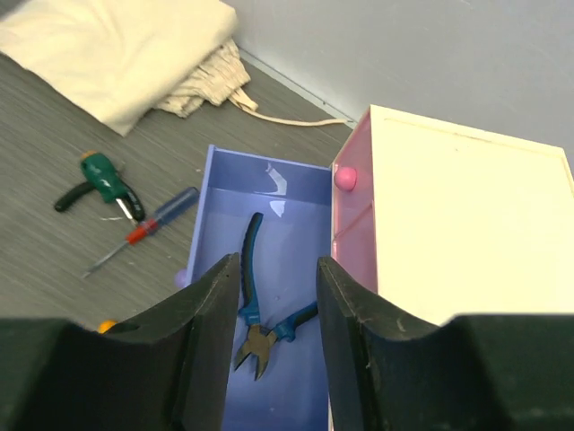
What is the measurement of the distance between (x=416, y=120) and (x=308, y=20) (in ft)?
1.049

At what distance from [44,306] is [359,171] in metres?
0.351

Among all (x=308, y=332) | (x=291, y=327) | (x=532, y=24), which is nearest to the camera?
(x=291, y=327)

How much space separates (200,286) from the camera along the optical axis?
10.5 cm

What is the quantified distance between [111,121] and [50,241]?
0.530ft

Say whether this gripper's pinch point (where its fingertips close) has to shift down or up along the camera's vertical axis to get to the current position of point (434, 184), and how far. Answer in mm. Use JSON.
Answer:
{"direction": "up", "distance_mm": 42}

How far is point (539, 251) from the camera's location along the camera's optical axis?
0.239 metres

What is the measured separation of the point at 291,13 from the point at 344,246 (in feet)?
1.279

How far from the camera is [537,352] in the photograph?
31 millimetres

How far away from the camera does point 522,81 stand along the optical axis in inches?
16.26

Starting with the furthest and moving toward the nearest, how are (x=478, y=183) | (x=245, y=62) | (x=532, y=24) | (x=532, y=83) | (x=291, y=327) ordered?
(x=245, y=62) > (x=532, y=83) > (x=532, y=24) > (x=291, y=327) > (x=478, y=183)

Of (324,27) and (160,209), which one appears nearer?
(160,209)

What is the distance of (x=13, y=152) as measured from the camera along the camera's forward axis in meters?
0.424

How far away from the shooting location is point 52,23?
476mm

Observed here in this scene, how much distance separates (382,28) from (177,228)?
1.195ft

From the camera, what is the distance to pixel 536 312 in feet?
0.718

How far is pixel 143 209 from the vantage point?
0.433 m

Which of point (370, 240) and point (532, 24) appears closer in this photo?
point (370, 240)

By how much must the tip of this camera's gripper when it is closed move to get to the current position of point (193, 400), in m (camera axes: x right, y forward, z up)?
(-0.017, -0.076, -0.020)

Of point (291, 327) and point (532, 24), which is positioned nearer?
point (291, 327)

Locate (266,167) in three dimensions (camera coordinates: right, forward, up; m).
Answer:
(-0.014, 0.332, 0.049)

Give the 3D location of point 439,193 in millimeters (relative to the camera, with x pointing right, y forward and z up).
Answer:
(107, 239, 18)

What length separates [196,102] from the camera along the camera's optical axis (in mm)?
501

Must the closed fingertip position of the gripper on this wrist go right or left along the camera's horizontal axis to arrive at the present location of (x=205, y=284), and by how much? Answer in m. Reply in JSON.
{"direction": "left", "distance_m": 0.021}

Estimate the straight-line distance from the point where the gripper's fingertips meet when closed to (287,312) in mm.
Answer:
201

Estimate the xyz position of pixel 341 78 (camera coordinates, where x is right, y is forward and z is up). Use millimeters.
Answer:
(91, 539, 216)

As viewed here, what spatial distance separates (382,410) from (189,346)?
0.038 meters
